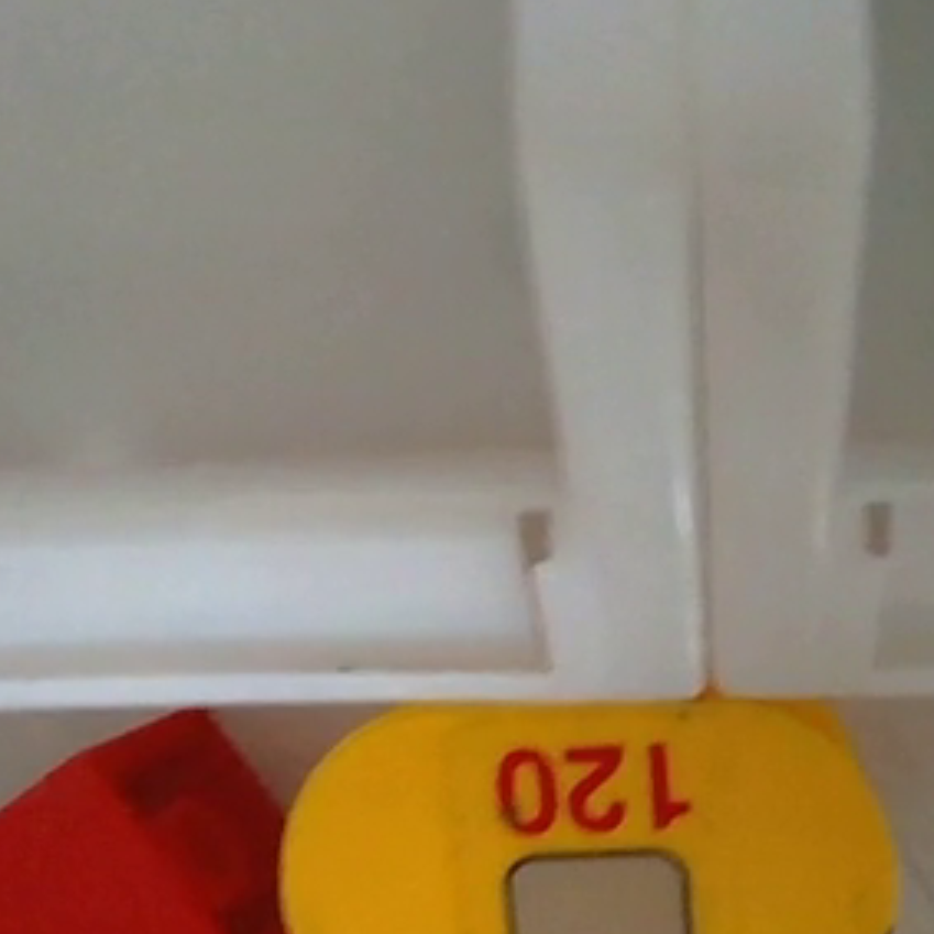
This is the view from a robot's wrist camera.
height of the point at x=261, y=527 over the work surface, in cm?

4.6 cm.

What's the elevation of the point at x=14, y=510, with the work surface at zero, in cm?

4.6 cm.

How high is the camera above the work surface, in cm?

15.9 cm.

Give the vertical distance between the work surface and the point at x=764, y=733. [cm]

3.2 cm.

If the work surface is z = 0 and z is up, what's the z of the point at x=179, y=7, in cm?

0.0 cm.

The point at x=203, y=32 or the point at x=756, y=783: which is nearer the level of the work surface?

The point at x=203, y=32.

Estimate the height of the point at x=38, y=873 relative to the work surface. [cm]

3.2 cm.

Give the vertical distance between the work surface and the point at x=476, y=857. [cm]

3.2 cm.

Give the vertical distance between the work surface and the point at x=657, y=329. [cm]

7.0 cm.

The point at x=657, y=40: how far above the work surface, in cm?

8.0 cm.

